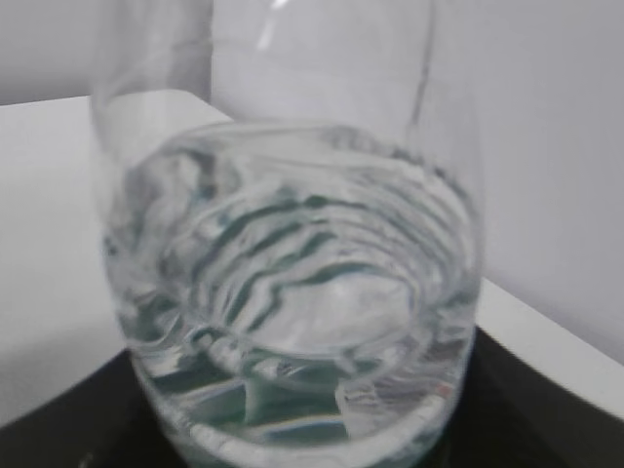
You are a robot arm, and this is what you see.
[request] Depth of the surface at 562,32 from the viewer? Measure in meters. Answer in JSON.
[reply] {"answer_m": 0.304}
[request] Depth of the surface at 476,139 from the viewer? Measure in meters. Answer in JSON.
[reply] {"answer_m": 0.370}
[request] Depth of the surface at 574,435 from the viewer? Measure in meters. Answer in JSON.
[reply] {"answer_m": 0.063}
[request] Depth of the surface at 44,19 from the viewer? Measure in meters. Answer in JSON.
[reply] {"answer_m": 0.567}
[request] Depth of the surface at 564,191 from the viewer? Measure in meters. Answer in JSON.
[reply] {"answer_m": 0.339}
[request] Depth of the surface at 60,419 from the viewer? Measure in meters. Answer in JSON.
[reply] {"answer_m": 0.069}
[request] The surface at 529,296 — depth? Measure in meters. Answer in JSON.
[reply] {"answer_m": 0.382}
